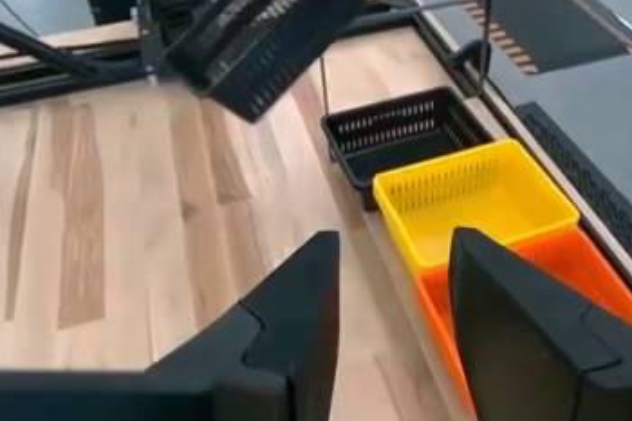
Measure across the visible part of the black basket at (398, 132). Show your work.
Physical span ~ 16.4 cm
Edge pixels: (342, 167), (459, 98)
Span in pixels = sqrt((459 - 342)**2 + (167 - 98)**2) = 136 px
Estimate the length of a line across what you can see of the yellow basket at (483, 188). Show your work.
Physical span ~ 15.8 cm
Edge pixels: (388, 227), (547, 178)
Span in pixels = sqrt((547 - 388)**2 + (227 - 178)**2) = 166 px
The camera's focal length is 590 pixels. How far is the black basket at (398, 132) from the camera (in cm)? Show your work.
Depth = focal length * physical span / span in pixels = 590 * 16.4 / 136 = 71.1 cm
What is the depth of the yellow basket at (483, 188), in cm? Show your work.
Depth = focal length * physical span / span in pixels = 590 * 15.8 / 166 = 56.2 cm
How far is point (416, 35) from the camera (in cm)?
94.2
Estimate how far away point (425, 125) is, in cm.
73.5
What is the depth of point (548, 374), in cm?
6.7
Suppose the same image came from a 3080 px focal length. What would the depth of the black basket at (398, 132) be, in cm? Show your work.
Depth = focal length * physical span / span in pixels = 3080 * 16.4 / 136 = 371.4 cm
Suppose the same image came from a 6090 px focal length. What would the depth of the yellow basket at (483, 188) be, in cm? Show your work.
Depth = focal length * physical span / span in pixels = 6090 * 15.8 / 166 = 579.7 cm
